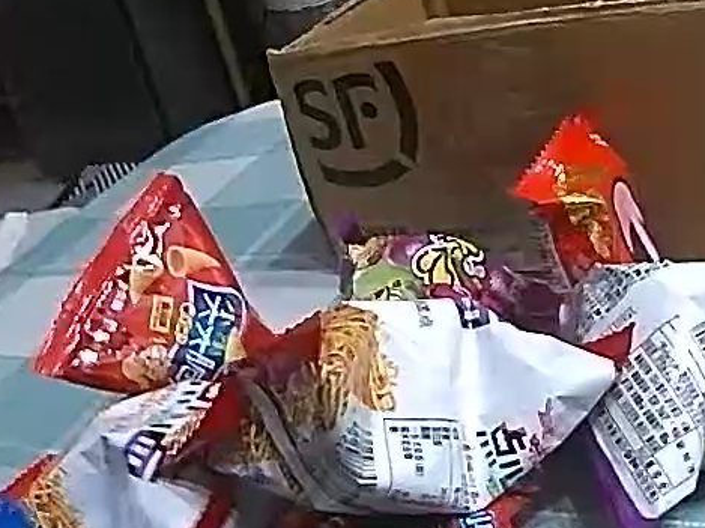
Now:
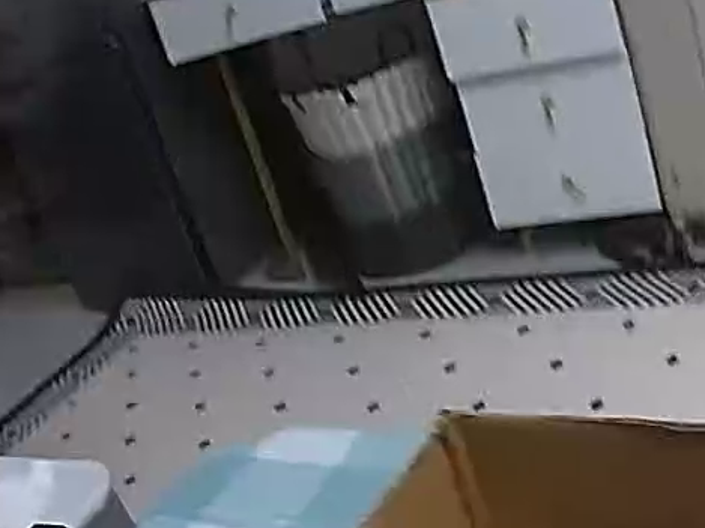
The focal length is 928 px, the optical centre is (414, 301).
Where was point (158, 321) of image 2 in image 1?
[118, 185]
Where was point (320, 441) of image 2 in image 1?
hidden
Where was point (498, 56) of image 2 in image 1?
out of view
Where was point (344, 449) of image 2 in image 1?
hidden
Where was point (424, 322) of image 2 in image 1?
hidden
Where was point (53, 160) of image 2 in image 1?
[17, 34]
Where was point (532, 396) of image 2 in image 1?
hidden
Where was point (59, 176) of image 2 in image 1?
[22, 50]
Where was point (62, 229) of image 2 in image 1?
[24, 104]
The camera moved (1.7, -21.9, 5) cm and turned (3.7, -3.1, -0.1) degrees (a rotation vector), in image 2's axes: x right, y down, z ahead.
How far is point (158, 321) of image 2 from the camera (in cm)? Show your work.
Same point in image 1: (118, 185)
Lens distortion: too large to triangulate
Estimated depth ~ 250.8 cm
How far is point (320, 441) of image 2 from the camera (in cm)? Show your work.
Same point in image 1: hidden, so can't triangulate
Estimated depth ~ 69.4 cm
